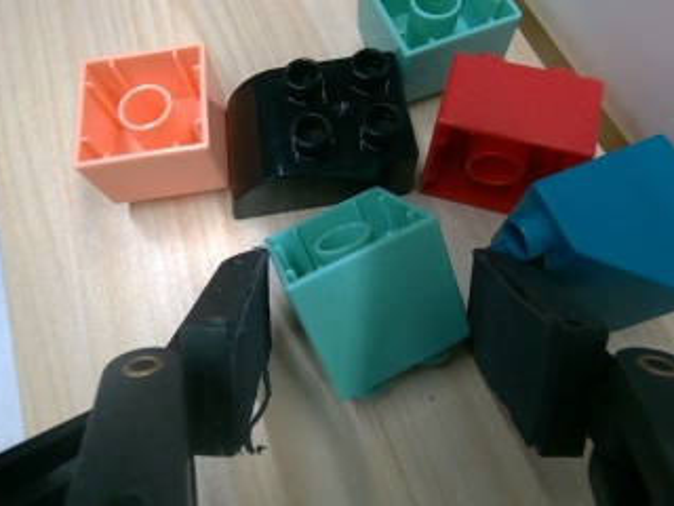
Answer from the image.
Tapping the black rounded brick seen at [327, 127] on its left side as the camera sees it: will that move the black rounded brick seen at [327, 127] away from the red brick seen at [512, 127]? no
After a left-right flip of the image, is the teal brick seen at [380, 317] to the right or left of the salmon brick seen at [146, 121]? left
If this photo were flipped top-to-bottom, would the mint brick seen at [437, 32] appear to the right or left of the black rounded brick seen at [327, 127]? right
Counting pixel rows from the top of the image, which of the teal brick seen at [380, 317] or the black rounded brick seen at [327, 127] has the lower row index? the black rounded brick
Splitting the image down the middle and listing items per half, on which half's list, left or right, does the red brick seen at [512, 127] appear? right
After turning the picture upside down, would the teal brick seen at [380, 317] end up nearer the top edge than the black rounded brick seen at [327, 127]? yes
